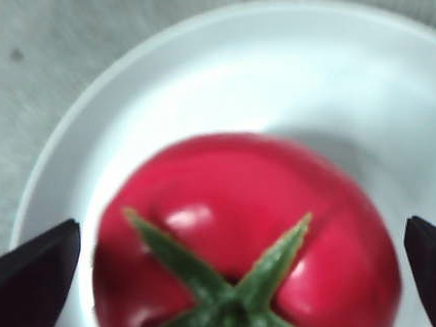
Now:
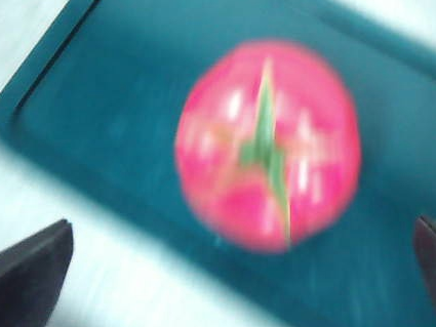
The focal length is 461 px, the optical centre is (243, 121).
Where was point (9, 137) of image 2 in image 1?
out of view
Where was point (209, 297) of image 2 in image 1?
out of view
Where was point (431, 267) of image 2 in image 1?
on the gripper
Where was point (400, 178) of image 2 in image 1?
out of view
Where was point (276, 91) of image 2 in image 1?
out of view
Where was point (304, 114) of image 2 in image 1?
out of view
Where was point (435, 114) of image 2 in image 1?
out of view
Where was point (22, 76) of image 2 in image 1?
out of view
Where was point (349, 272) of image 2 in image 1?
out of view
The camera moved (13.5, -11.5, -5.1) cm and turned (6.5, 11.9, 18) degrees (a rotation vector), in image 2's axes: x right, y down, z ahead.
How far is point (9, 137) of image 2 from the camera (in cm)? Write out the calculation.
Same point in image 1: out of view, so can't triangulate
Depth by eye ≈ 23.7 cm
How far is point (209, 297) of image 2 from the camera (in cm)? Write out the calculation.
Same point in image 1: out of view, so can't triangulate
Depth by eye ≈ 22.2 cm
